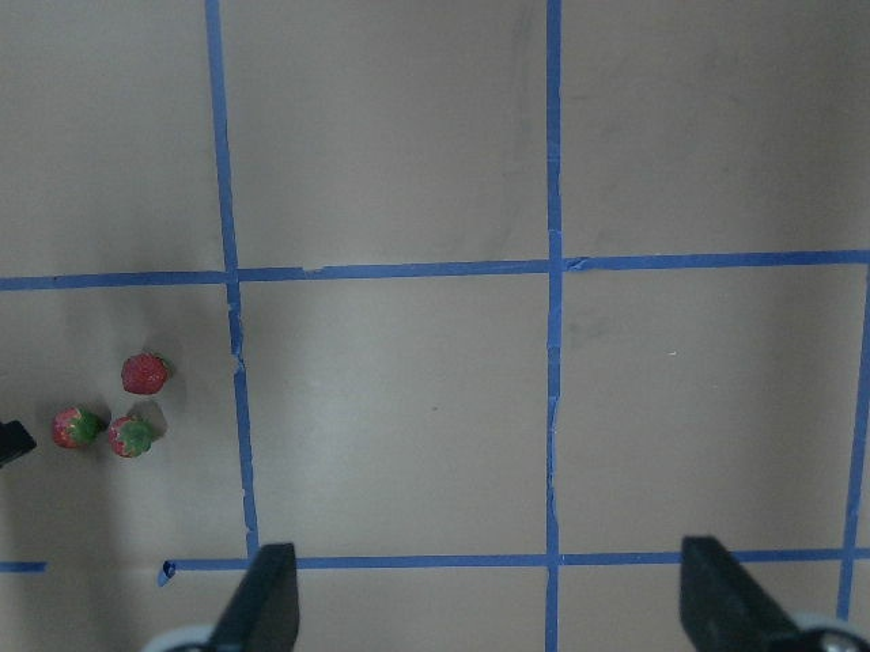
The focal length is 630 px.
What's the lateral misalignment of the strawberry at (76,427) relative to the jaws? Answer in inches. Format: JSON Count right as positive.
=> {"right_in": -11.3}
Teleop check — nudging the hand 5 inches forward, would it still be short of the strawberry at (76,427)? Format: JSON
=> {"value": true}
